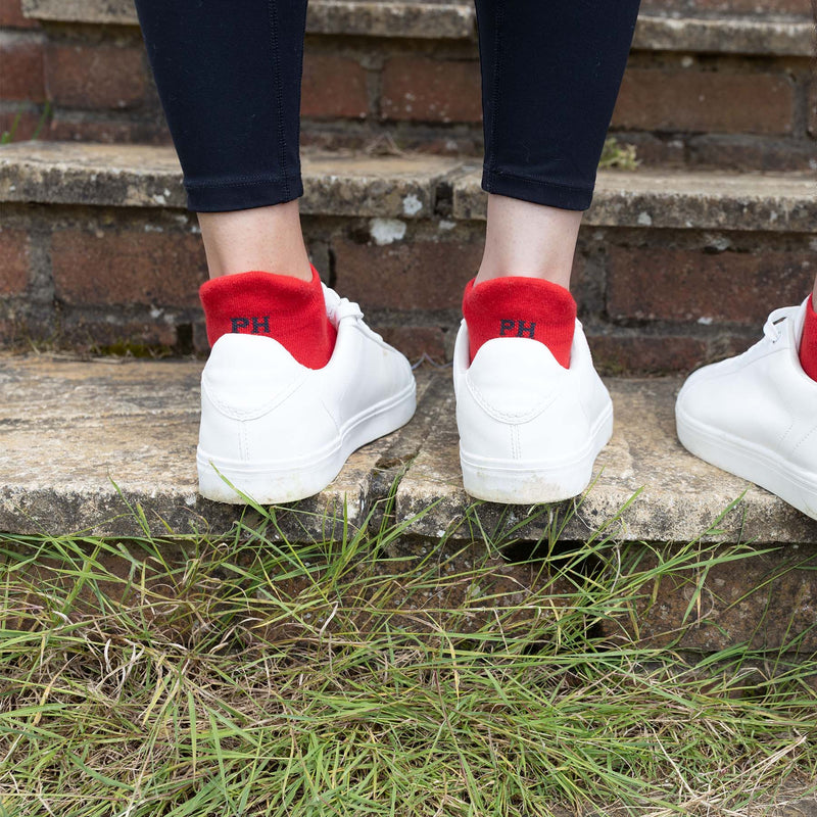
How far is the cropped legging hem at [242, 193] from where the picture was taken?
35.2 inches
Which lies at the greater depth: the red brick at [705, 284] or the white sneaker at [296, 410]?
The red brick
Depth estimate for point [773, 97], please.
55.2 inches
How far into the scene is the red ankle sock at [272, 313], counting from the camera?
36.1 inches
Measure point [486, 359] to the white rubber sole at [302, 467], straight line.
6.0 inches
